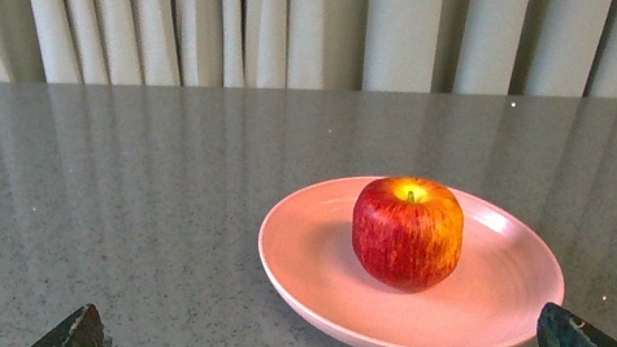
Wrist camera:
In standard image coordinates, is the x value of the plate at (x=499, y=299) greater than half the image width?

yes

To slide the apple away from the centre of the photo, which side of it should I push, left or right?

left

